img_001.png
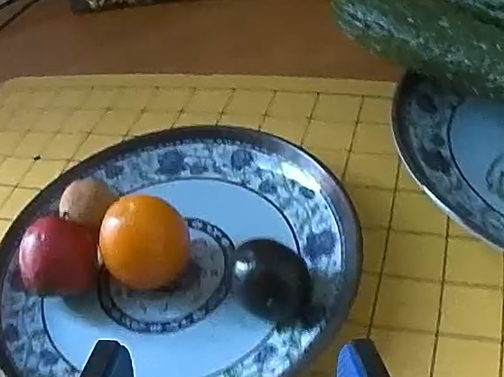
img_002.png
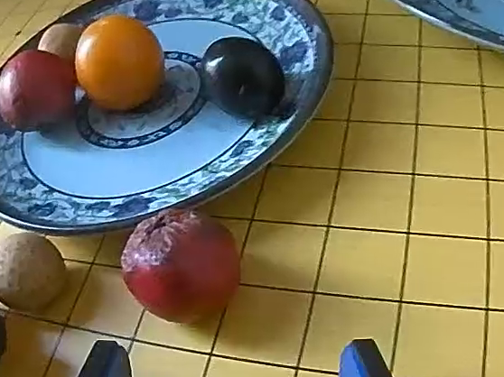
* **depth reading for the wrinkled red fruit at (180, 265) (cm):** 13
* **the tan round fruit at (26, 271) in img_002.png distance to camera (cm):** 15
